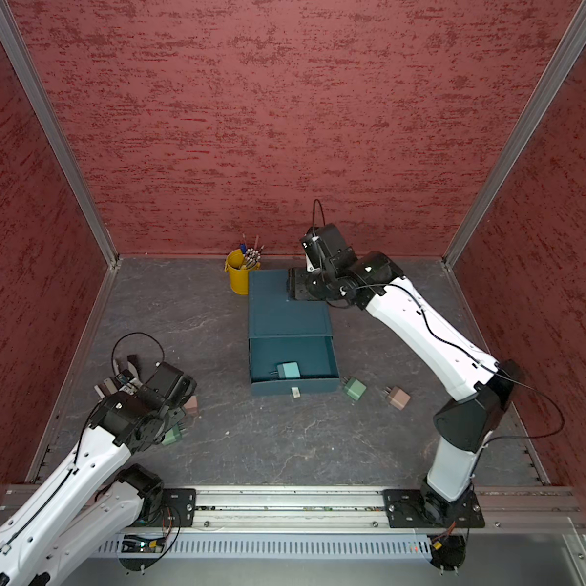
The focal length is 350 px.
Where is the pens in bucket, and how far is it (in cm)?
(253, 256), 100.4 cm
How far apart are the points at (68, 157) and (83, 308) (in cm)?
44.1
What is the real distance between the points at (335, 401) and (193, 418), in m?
0.362
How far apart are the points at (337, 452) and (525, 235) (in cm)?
73.4
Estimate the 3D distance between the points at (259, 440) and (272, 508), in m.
0.142
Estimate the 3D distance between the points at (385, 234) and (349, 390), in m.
0.565
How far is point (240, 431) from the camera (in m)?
0.861
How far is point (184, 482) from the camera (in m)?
0.788
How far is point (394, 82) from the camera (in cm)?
82.9
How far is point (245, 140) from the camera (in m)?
0.938
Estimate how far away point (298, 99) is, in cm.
85.7
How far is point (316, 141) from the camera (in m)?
0.940
